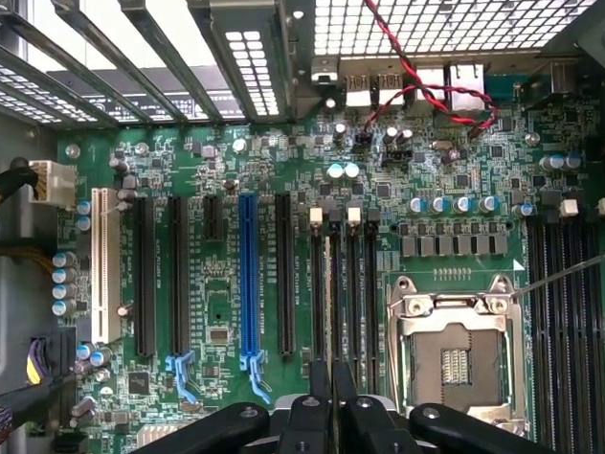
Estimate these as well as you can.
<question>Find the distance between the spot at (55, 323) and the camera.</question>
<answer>0.22 meters.</answer>
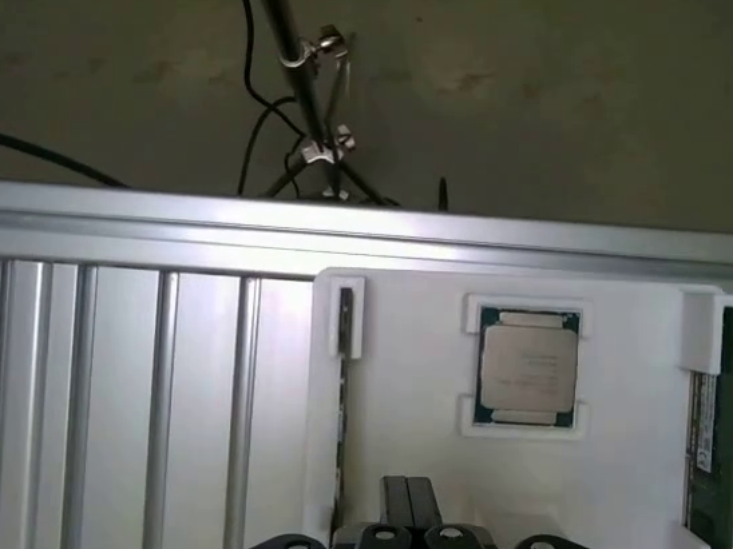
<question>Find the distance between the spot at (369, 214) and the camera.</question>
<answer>0.26 meters.</answer>
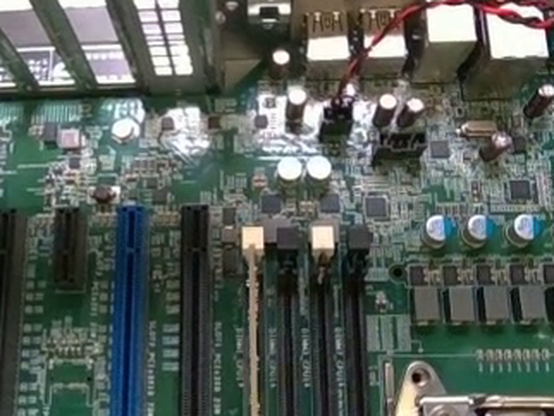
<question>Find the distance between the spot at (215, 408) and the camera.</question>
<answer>0.20 meters.</answer>
